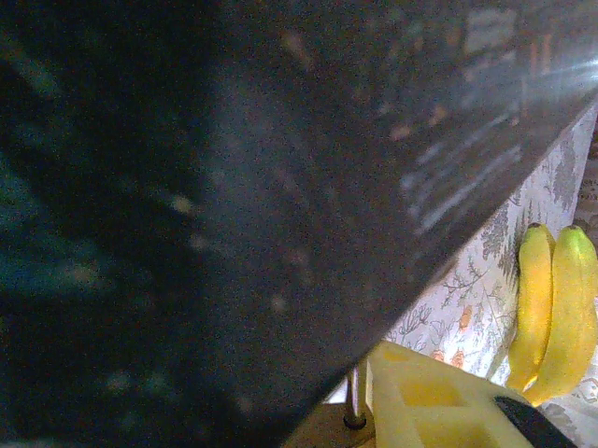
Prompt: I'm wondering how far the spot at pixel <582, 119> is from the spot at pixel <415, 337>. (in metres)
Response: 0.419 m

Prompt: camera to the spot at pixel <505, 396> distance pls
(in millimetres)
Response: 63 mm

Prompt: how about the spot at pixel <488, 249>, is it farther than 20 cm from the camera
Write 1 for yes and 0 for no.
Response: 1

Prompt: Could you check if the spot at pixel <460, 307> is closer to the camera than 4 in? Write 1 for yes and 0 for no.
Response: 0

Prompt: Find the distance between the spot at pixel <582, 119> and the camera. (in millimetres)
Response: 453 mm

